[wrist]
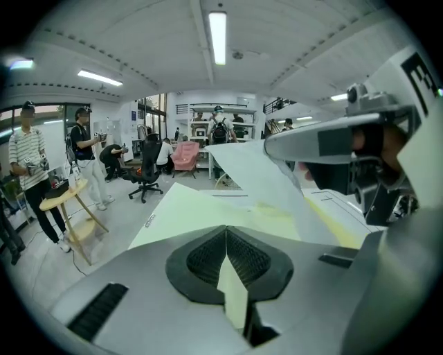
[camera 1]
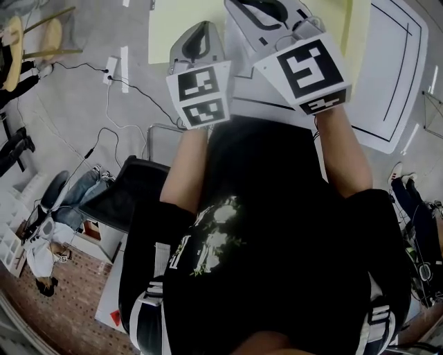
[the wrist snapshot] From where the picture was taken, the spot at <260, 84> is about 8.4 ft away.
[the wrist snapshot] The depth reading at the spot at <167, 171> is 8.8 ft.
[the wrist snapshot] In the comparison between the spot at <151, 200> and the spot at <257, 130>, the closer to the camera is the spot at <151, 200>.
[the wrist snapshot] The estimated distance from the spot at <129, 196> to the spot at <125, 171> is 1.8 ft.
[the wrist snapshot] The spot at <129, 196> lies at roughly 5.1 ft from the camera.
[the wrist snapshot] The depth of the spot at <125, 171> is 4.4 ft.
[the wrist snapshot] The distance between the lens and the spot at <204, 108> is 8.2 ft.
